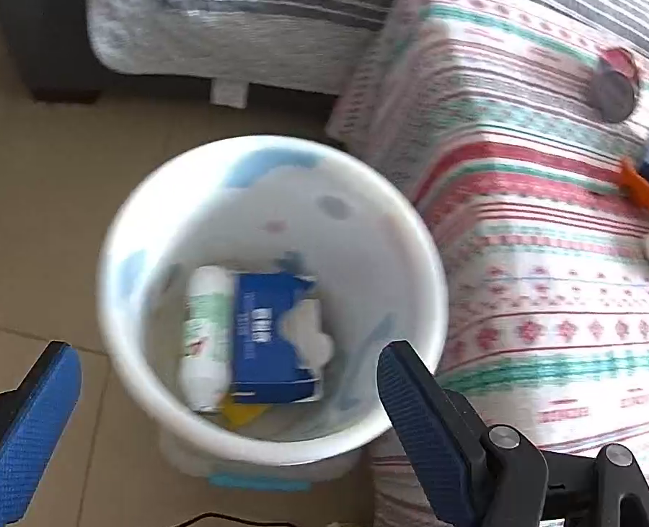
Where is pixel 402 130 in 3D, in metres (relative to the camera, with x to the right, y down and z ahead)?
(0.072, -0.114, 0.373)

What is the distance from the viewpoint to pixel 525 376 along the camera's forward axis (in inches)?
8.75

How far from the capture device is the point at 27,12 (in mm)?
422

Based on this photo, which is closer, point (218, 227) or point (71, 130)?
point (218, 227)

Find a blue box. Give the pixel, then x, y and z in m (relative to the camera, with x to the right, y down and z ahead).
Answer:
(271, 342), at (-0.040, 0.061, 0.340)

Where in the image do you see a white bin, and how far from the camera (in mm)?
(412, 248), 264 mm

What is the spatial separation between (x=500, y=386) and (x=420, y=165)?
18.2 cm

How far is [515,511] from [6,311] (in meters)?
0.590

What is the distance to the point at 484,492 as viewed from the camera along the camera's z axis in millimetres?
68

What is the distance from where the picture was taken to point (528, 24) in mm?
371

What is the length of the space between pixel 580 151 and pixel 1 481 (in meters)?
0.390

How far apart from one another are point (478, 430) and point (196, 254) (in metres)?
0.290

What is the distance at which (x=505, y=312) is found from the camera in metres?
0.240

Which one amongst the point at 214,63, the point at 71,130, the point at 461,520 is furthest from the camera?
the point at 71,130

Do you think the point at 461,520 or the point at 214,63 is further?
the point at 214,63

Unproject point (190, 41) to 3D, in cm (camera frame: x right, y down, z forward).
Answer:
(-15.3, -26.7, 46.6)

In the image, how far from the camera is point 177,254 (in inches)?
12.38

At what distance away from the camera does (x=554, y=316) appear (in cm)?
23.9

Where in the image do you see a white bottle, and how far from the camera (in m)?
(204,334), 0.326 m

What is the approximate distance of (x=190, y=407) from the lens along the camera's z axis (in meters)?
0.315

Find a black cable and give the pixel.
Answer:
(206,515)
